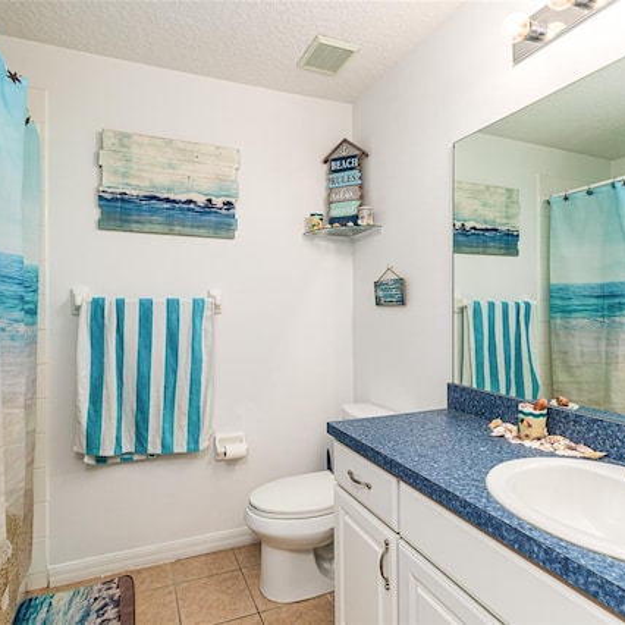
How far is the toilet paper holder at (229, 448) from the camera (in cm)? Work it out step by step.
Endpoints: (214, 446), (247, 446)
Actual span ≈ 16.9 cm
Apparent span = 247 - 214 = 33 px
Focal length ≈ 410 px
Distance from the camera = focal length · actual span / apparent span = 410 · 16.9 / 33 = 210.0 cm
